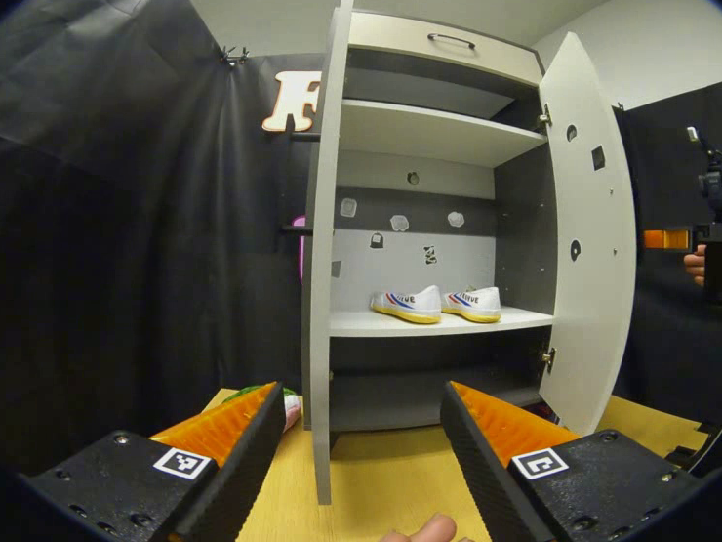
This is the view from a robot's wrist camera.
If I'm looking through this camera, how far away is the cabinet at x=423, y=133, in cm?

61.9 cm.

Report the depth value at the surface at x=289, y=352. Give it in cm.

95.0 cm.

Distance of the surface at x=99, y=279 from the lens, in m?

0.463 m.

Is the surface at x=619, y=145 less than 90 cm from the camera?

Yep.

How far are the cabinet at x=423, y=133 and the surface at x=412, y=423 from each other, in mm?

665 mm.

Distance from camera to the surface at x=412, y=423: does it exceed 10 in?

Yep.

